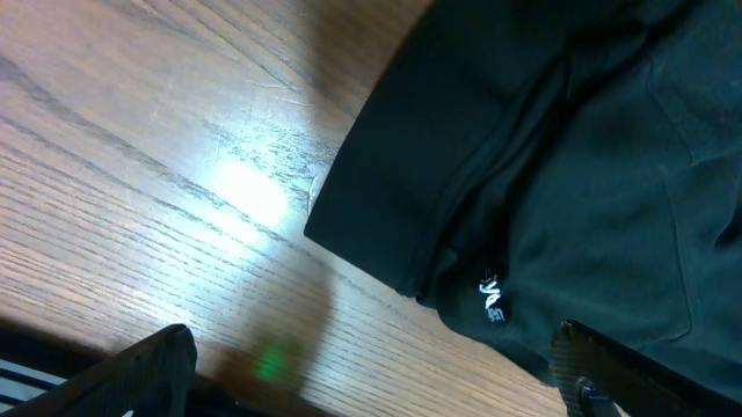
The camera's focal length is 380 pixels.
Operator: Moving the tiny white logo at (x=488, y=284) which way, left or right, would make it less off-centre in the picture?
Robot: left
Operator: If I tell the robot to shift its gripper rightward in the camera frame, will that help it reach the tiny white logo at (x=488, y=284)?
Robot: yes
